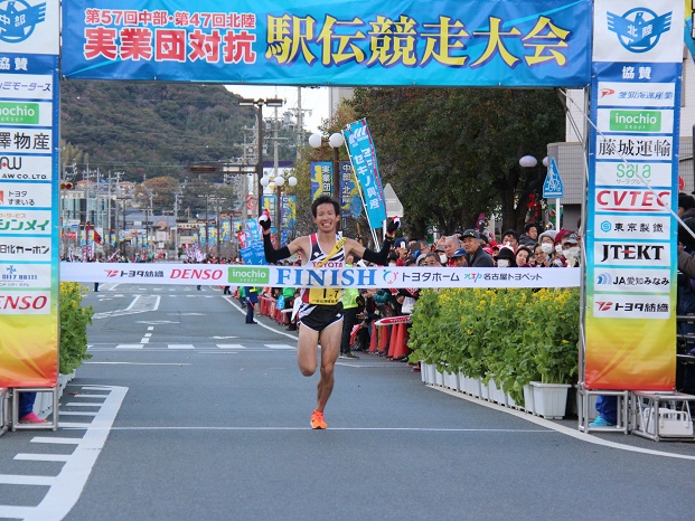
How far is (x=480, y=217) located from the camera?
42767 millimetres

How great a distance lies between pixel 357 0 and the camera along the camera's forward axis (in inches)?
454

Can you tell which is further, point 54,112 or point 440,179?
point 440,179

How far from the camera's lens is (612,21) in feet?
38.4

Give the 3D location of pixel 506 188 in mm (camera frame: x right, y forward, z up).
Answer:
(5295, 43677, 2405)

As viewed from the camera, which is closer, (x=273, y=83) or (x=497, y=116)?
(x=273, y=83)

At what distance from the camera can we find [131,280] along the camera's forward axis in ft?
38.0

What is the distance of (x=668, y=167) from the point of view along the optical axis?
11.7 metres

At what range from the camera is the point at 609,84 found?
11626 millimetres

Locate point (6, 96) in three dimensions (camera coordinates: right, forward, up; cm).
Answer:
(-290, 1114, 139)

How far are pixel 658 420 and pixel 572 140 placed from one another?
2679 cm

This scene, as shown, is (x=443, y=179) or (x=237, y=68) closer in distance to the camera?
(x=237, y=68)

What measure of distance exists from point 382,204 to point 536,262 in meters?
10.9

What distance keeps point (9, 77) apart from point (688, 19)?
10812mm

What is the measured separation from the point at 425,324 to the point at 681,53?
6506 mm

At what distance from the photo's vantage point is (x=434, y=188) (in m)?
43.4

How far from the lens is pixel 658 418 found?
36.1ft

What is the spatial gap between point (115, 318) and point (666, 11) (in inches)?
1265

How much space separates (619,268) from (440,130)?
29.5 meters

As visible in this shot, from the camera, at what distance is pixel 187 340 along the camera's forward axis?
30.3 m

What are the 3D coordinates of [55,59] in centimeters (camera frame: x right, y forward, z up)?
(-249, 1117, 171)
